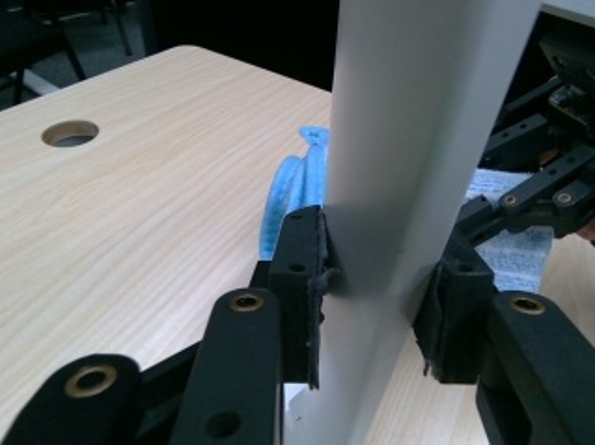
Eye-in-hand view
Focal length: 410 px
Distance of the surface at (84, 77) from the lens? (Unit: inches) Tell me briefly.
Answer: 49.4 in or so.
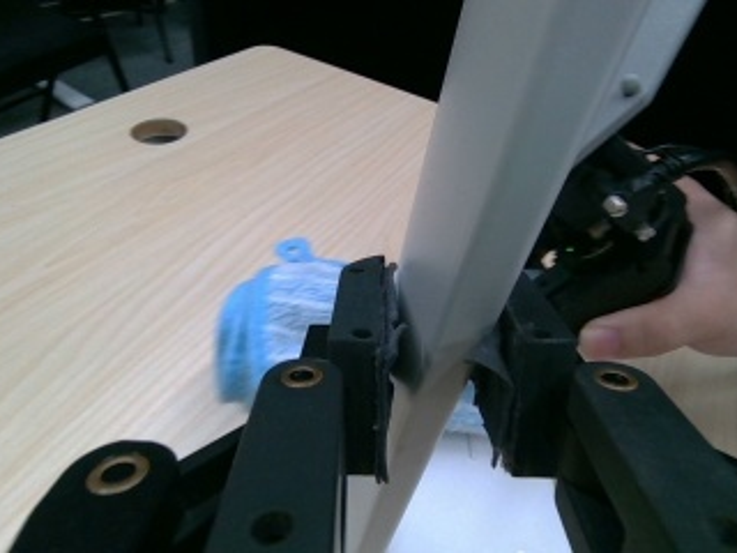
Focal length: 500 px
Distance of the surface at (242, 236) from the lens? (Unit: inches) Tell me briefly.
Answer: 14.8 in or so.
